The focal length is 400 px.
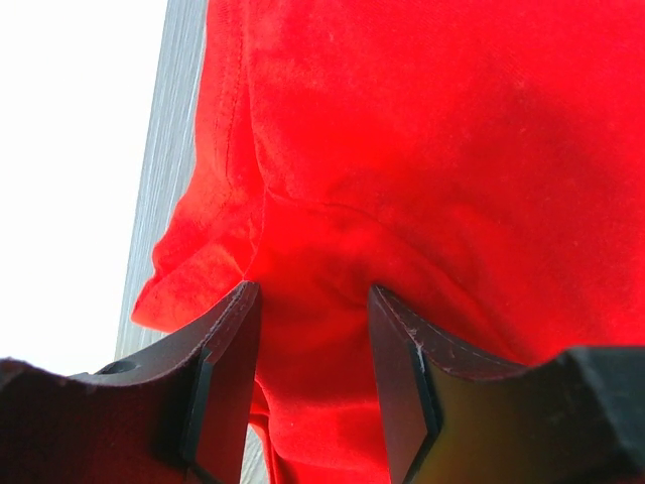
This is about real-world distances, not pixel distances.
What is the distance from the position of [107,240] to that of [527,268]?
0.919ft

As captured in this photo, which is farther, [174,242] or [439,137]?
[174,242]

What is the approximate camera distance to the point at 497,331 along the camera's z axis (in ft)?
0.396

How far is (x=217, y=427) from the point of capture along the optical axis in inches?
3.38

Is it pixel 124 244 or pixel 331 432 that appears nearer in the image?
pixel 331 432

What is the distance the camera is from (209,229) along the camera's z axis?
0.570ft

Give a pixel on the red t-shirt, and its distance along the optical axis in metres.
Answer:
(454, 121), 0.111 metres

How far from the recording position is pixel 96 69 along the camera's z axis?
213 mm

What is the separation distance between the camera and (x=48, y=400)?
0.124ft

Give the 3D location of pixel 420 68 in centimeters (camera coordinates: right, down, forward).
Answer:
(2.8, -5.0, 11.2)

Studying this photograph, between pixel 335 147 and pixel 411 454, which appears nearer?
pixel 411 454

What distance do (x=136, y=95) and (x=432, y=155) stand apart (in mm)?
195

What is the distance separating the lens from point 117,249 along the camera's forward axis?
0.988 feet

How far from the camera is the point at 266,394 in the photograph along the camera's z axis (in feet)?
0.485

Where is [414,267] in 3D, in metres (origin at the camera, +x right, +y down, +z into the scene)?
(0.029, 0.008, 0.128)

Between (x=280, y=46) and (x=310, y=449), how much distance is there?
14.6cm

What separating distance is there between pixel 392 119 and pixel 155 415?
100 millimetres

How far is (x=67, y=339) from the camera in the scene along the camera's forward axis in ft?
1.082
